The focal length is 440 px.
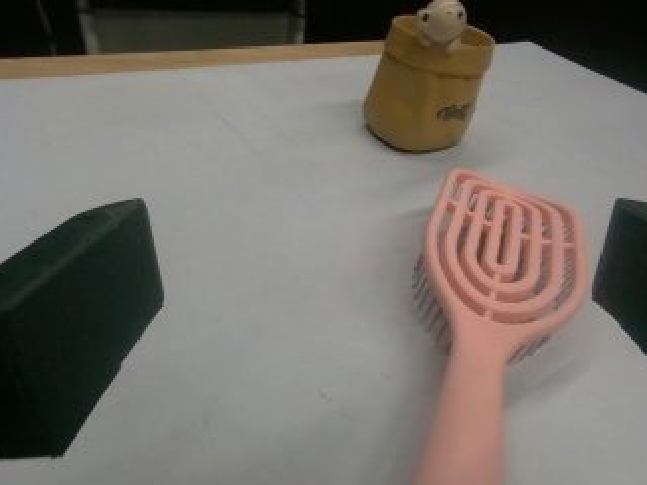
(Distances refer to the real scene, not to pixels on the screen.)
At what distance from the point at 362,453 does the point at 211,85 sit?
1.040ft

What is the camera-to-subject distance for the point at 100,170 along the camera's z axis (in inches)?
10.09

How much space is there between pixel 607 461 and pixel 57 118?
351mm

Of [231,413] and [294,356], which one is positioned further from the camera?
[294,356]

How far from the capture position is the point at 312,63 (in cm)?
44.8

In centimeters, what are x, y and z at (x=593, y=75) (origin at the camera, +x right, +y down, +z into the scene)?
(35.7, -22.1, 55.2)

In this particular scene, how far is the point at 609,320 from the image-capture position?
211mm

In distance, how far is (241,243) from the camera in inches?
8.80

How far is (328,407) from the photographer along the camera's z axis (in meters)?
0.160

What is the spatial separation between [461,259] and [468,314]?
0.028m

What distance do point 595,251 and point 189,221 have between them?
23.5 centimetres

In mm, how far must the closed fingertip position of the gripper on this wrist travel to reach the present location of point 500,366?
81

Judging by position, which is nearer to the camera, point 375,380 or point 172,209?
point 375,380

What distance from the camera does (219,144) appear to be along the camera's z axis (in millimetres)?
296

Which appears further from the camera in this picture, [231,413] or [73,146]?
[73,146]

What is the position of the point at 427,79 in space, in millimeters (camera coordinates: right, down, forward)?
(69, -108, 287)

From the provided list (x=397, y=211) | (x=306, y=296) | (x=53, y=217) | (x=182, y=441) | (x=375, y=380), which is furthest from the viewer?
(x=397, y=211)

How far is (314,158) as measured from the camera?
0.298 m

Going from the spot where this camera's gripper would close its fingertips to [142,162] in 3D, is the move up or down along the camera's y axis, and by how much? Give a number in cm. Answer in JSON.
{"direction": "up", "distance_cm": 4.3}

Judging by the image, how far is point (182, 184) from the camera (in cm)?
25.6

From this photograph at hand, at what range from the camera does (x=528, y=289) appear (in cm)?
17.8

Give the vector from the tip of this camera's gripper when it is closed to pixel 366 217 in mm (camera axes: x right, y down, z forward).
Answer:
(13, -10, 147)

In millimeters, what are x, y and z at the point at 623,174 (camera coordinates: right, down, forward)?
(248, -56, 343)

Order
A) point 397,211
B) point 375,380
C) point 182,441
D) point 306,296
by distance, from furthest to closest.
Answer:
point 397,211 > point 306,296 > point 375,380 > point 182,441

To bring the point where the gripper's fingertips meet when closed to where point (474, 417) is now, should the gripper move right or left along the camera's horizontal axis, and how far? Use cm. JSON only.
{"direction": "right", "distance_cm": 3.4}

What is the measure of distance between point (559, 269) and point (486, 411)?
8.2cm
